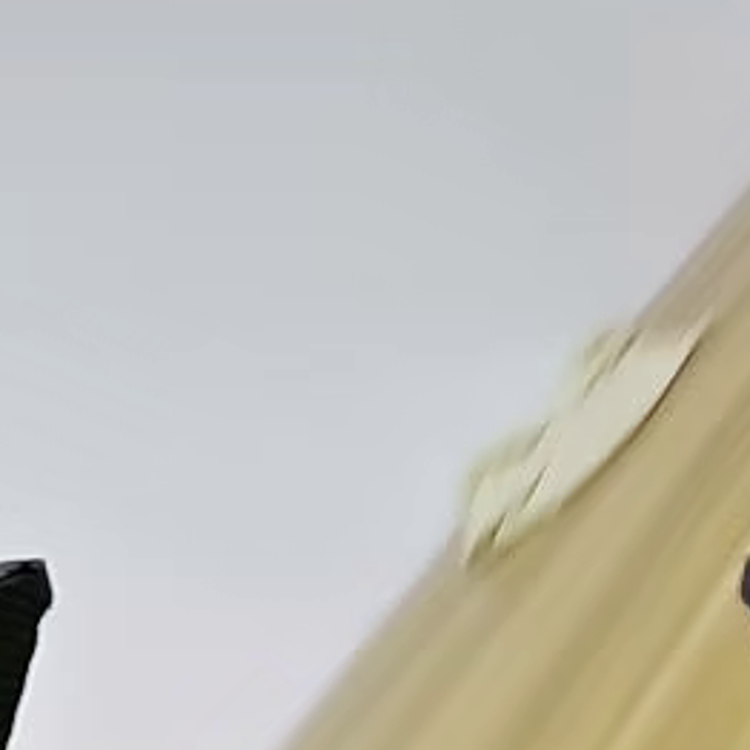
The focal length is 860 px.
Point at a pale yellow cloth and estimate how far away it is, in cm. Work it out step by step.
Pixel: (619, 379)
Edge pixels: (461, 544), (669, 330)
Apparent span = √((669 - 461)² + (544 - 330)²) = 298 px
Real span ≈ 22.4 cm
Distance = focal length × real span / apparent span = 860 × 22.4 / 298 = 64.6 cm
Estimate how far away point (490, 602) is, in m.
0.541
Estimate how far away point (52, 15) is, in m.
0.637
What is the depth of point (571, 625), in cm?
44.0
